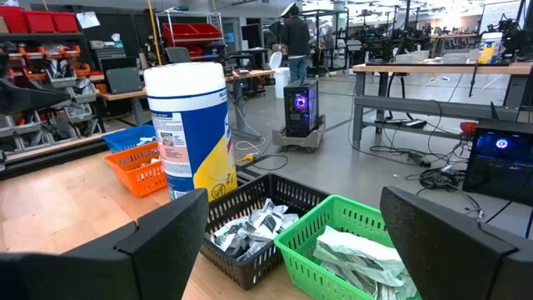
fingertip-to-orange bin at pixel (x=141, y=178) lateral offset (centimetres): left: 22
sideways and up-down TCP shift to the green bin at pixel (x=351, y=217) (centimetres): right: 9; down: 13
gripper approach distance the green bin at pixel (x=351, y=217) (centimetres): 17
the orange bin at pixel (x=141, y=178) forward separation from the jaw tips along the gripper's pointing direction (centimetres): 30
